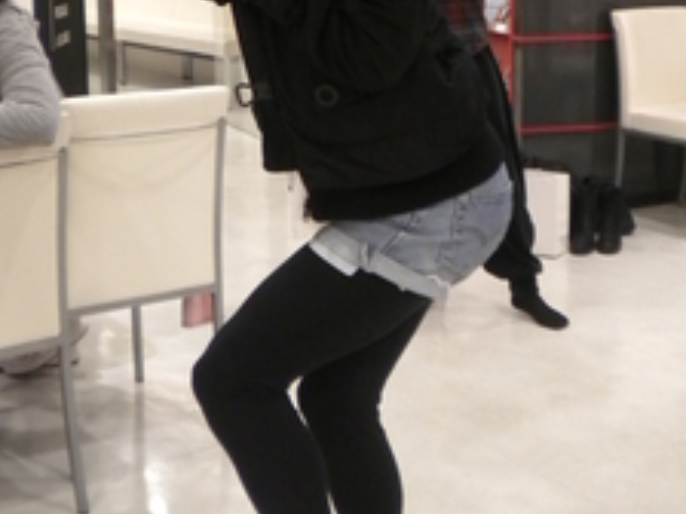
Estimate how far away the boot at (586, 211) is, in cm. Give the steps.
Edges: (586, 176), (582, 255)
True size ≈ 30.8 cm
Apparent size = √((586 - 582)² + (255 - 176)²) = 79 px
Focal length ≈ 1240 px
Depth = focal length × true size / apparent size = 1240 × 30.8 / 79 = 483.4 cm
